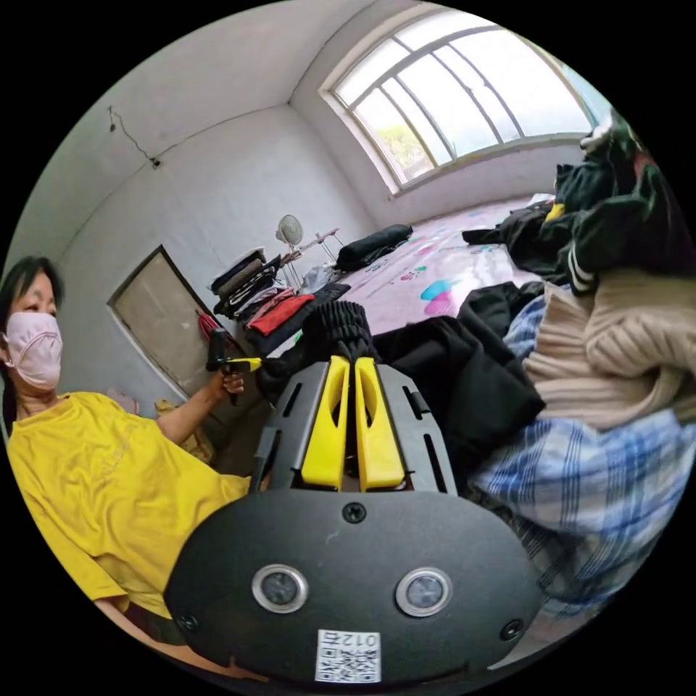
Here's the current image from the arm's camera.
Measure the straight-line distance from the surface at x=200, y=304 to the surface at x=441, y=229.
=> About 2.46 metres apart.
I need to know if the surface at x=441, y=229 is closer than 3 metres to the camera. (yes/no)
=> yes
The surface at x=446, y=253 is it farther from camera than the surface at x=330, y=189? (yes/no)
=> no
